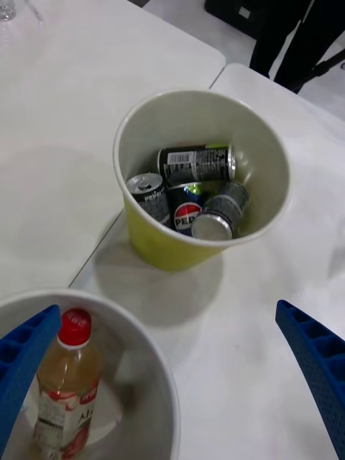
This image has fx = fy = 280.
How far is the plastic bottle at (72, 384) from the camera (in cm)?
28.5
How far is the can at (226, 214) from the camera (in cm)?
36.4
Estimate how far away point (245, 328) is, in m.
0.482
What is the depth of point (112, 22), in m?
0.693
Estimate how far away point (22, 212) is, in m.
0.487
